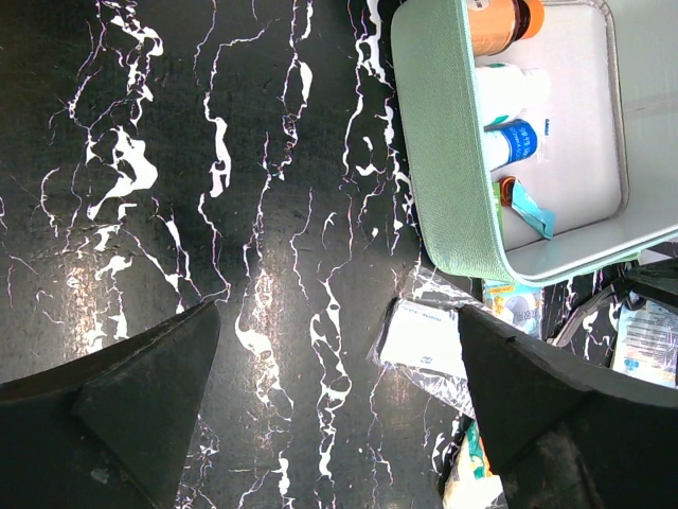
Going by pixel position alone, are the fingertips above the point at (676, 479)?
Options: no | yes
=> yes
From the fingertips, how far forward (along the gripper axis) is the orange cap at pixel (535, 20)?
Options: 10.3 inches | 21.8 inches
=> 10.3 inches
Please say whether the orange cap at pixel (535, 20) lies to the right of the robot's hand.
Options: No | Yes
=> Yes
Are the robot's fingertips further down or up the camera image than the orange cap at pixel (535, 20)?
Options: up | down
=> down
